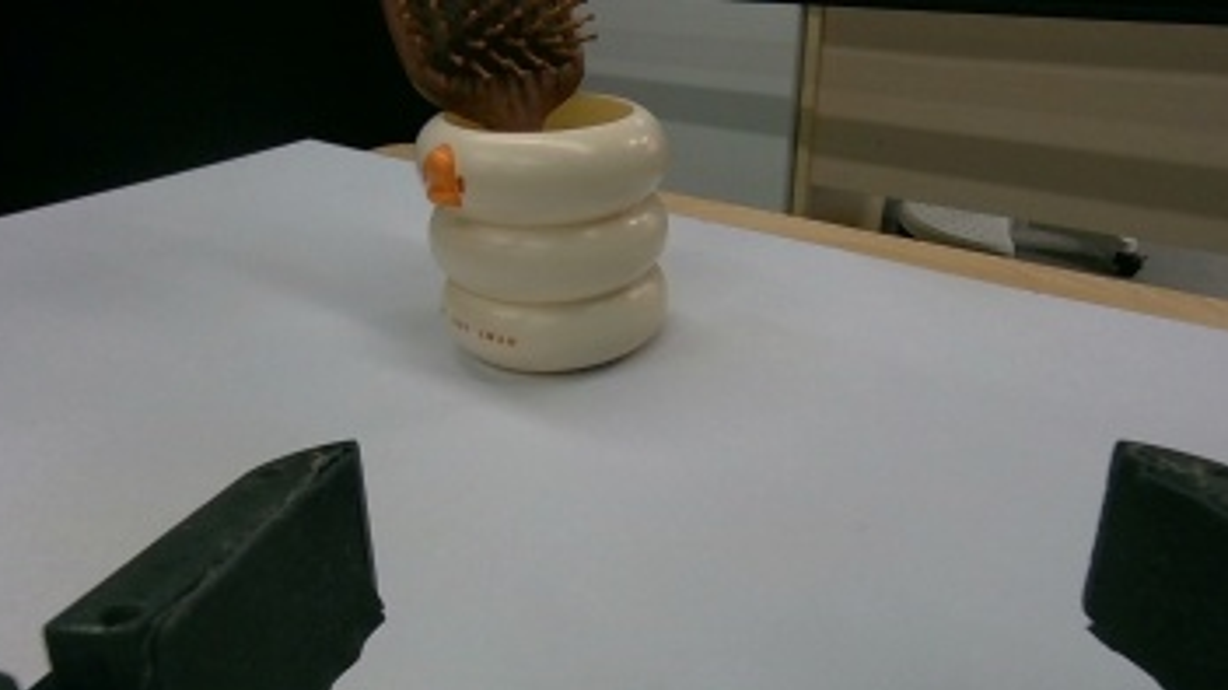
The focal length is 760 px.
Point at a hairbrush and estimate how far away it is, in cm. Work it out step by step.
Location: (488, 50)
Edges: (404, 66), (582, 66)
Size in the image = 582 - 404 = 178 px
Physical size ~ 7.2 cm
Depth = focal length * physical size / size in the image = 760 * 7.2 / 178 = 30.7 cm
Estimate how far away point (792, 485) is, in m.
0.27
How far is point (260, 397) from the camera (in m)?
0.32
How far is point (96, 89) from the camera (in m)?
0.86
